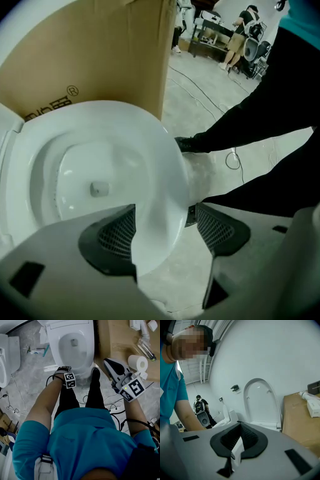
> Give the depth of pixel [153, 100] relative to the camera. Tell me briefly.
About 243 millimetres.
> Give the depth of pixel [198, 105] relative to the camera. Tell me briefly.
About 753 millimetres.
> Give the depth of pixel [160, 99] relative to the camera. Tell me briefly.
About 255 millimetres.
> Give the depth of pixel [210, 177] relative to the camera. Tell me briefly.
About 564 millimetres.
